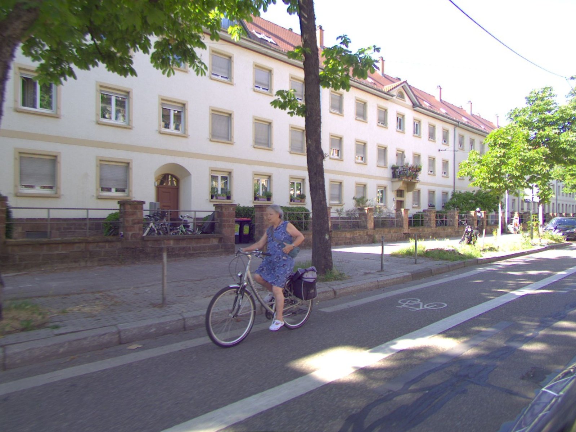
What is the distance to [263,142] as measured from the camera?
20219 mm

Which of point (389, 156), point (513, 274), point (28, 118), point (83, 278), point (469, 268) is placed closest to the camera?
point (83, 278)

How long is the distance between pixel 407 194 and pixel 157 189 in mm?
21248

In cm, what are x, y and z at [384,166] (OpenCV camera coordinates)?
(743, -369, 2809)

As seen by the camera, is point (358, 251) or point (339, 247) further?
point (339, 247)

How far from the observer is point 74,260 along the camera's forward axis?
8368mm

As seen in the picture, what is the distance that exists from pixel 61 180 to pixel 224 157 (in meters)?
7.54

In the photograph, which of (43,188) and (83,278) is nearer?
(83,278)

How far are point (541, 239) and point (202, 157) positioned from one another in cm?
1845

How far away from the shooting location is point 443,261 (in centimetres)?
1067

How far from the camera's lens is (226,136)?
1853 cm

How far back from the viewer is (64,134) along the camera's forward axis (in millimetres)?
13356

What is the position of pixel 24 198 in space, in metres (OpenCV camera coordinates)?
(-9.65, -0.62, 12.52)

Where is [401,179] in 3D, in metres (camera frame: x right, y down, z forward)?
(8.78, -2.78, 28.44)

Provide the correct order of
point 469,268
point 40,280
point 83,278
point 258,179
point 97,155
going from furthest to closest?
point 258,179 > point 97,155 > point 469,268 > point 83,278 > point 40,280

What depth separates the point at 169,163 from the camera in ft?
53.8

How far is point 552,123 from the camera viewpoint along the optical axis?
20292 millimetres

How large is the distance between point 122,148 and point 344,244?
33.5 ft

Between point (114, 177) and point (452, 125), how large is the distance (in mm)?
32208

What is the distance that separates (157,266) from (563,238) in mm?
21265

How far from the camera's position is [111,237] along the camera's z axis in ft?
29.5

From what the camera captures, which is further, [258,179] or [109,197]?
[258,179]

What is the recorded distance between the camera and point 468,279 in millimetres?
8882
